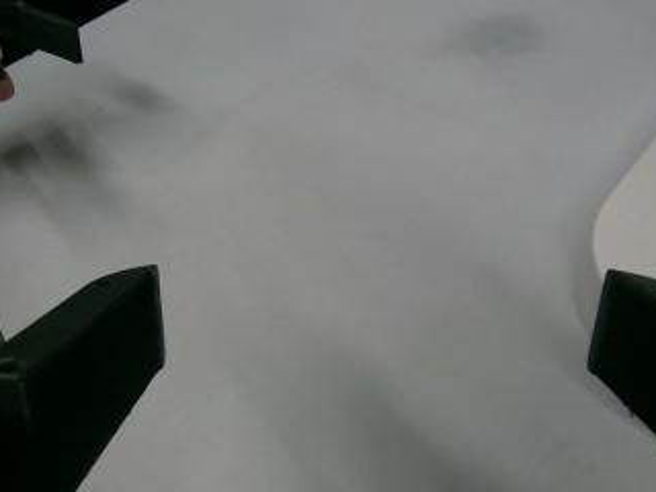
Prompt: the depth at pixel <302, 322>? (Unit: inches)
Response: About 8in.

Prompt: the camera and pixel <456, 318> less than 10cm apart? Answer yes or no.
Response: No.

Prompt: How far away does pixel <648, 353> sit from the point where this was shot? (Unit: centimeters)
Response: Around 8cm.

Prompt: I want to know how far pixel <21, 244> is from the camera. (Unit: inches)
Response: Roughly 11in from the viewpoint.

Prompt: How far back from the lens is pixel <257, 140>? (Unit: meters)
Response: Maybe 0.29m.

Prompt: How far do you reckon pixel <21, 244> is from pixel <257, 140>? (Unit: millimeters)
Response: My estimate is 168mm.

